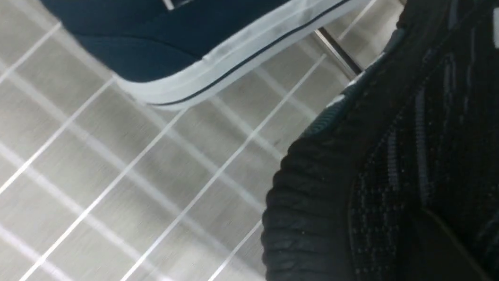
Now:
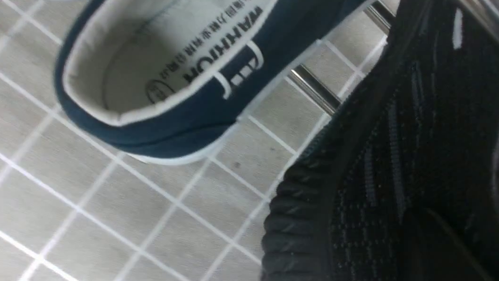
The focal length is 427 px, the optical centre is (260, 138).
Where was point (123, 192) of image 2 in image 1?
[184, 144]
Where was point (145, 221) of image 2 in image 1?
[203, 174]
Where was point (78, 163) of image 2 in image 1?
[145, 113]
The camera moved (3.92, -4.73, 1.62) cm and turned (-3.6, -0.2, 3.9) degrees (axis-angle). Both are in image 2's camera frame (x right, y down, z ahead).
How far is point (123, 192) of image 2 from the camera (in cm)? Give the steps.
In image 1: (184, 144)
Lens distortion: small
Corrected for the turn = (184, 144) rotated by (3.6, 0.2, -3.9) degrees = (185, 122)
Parallax in y = 122 - 192 = -70 px
Pixels from centre = 122 - 138 = -16 px
Depth = (focal length * move down - pixels from centre * move ahead) / parallax = (427 * (-4.73) - (-16) * 1.62) / (-70) = (-2019.71 - (-25.92)) / (-70) = -1993.79 / (-70) = 28.5 cm
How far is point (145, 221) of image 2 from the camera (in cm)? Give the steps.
In image 1: (203, 174)
Lens distortion: small
Corrected for the turn = (203, 174) rotated by (3.6, 0.2, -3.9) degrees = (206, 151)
Parallax in y = 151 - 221 = -70 px
Pixels from centre = 151 - 138 = 13 px
Depth = (focal length * move down - pixels from centre * move ahead) / parallax = (427 * (-4.73) - 13 * 1.62) / (-70) = (-2019.71 - 21.06) / (-70) = -2040.77 / (-70) = 29.2 cm
